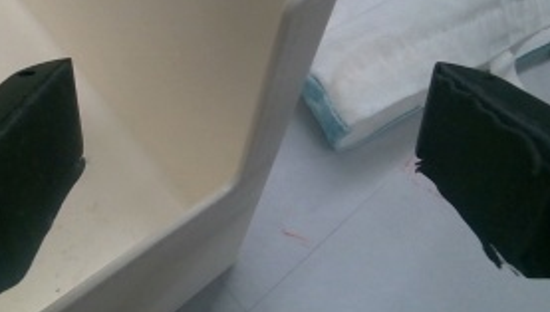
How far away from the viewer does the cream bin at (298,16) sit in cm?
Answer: Its depth is about 7.5cm.
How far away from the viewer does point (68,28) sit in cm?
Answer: Its depth is about 20.6cm.
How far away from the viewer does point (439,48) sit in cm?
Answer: Its depth is about 23.2cm.
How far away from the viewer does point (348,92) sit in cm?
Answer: Its depth is about 21.9cm.
